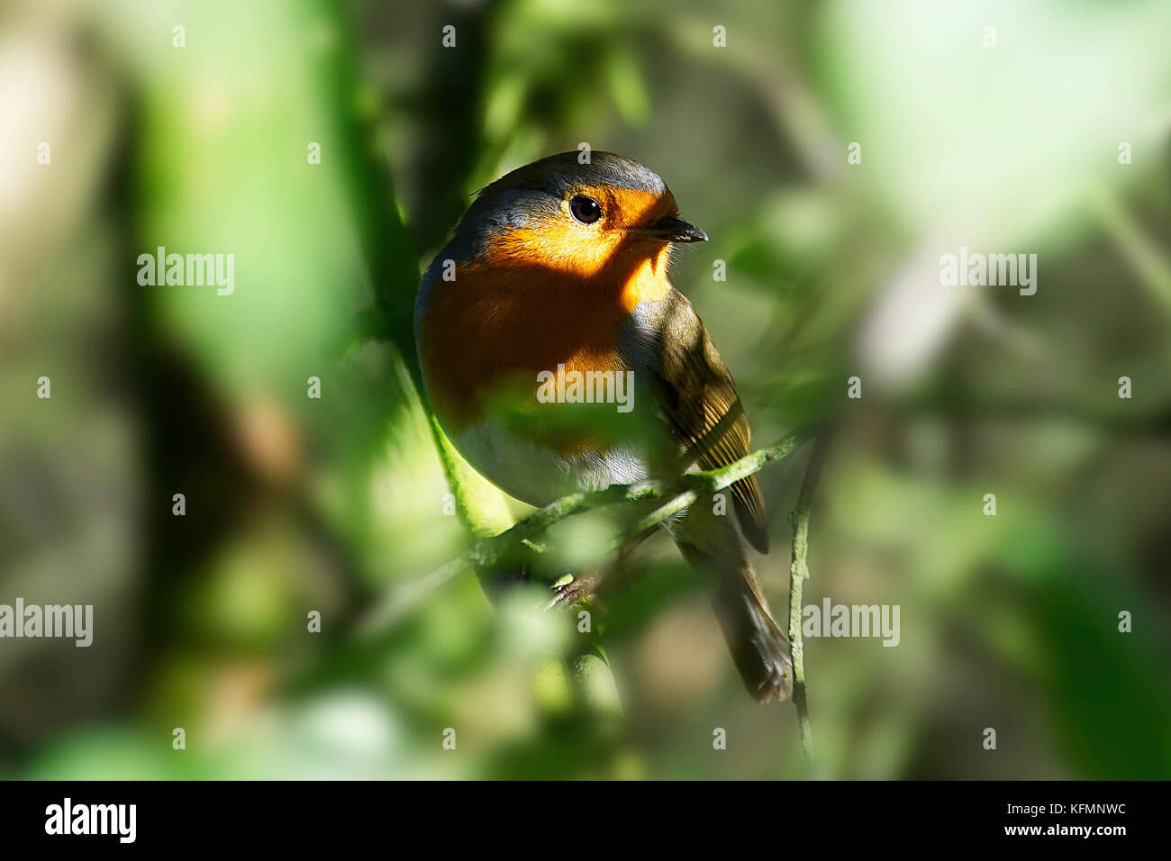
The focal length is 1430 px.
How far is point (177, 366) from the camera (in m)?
0.297
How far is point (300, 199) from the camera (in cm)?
28.5
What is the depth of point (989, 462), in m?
0.353
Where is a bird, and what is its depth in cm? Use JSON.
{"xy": [601, 328], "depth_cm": 34.5}
